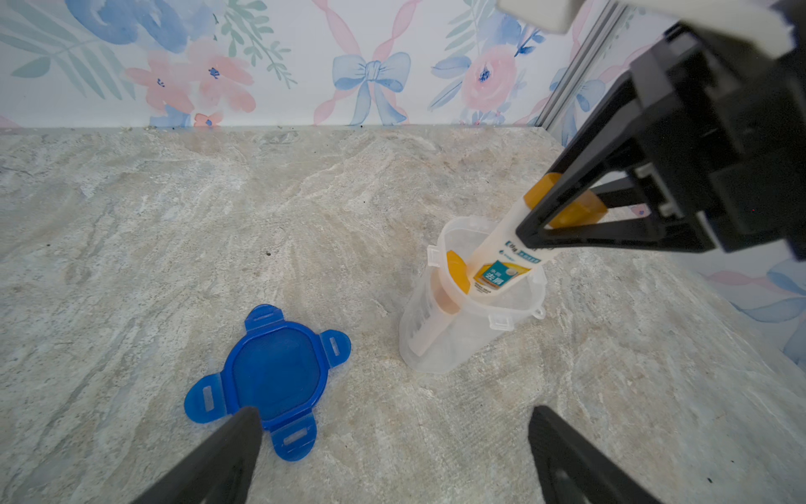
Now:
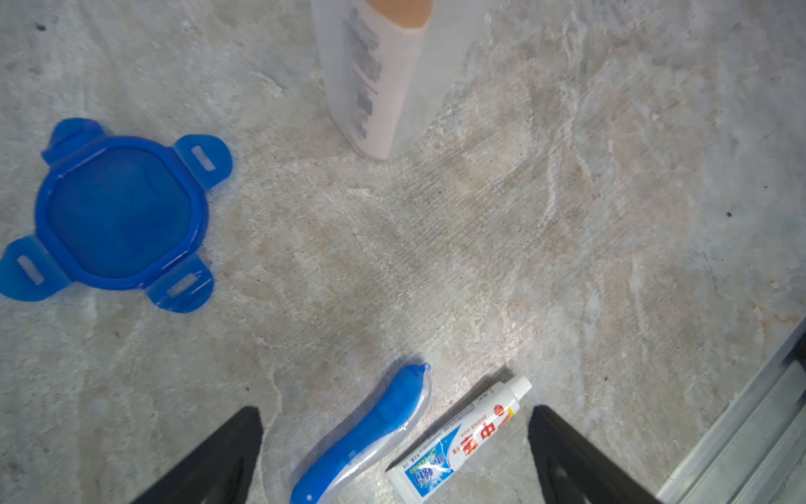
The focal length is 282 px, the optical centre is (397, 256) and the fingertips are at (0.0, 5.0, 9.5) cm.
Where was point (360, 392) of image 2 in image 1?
out of view
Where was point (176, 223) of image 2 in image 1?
[306, 386]
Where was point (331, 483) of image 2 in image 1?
out of view
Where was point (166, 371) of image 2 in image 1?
out of view
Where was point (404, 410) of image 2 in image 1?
out of view
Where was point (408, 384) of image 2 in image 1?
out of view
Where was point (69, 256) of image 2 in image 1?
[234, 394]
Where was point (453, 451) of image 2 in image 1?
out of view
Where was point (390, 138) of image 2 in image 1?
[447, 360]
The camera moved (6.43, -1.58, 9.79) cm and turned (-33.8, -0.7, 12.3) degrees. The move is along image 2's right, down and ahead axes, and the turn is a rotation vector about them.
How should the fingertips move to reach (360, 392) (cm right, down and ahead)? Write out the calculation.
In image 1: out of view, so can't triangulate
Depth ~ 17.8 cm
Right of the camera ~ -2.3 cm
Down from the camera ~ 8.0 cm
From the fingertips = (right, down, depth) - fingertips = (-2.3, 8.0, 17.8) - (0.0, 5.0, 9.5) = (-2.3, 3.0, 8.3) cm
Would closing now pinch that exact spot? no
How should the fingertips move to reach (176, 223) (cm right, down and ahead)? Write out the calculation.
In image 1: (306, 386)
Lens distortion: small
Without the rotation = (306, 386) rotated by (33.8, 0.7, -12.3) degrees = (328, 226)
Disparity in x = 328 - 176 = 152 px
Pixels from centre = 328 - 397 = -69 px
Depth = (focal length * move right - pixels from centre * move ahead) / disparity = (282 * 6.43 - (-69) * 9.79) / 152 = (1813.26 - (-675.51)) / 152 = 2488.77 / 152 = 16.4 cm
Right of the camera = (x - centre x) * depth / focal length = (176 - 397) * 16.4 / 282 = -12.9 cm
Down from the camera = (y - centre y) * depth / focal length = (223 - 256) * 16.4 / 282 = -1.9 cm
From the fingertips = (right, down, depth) - fingertips = (-12.9, -1.9, 16.4) - (0.0, 5.0, 9.5) = (-12.9, -6.9, 6.9) cm
Would closing now pinch that exact spot? no
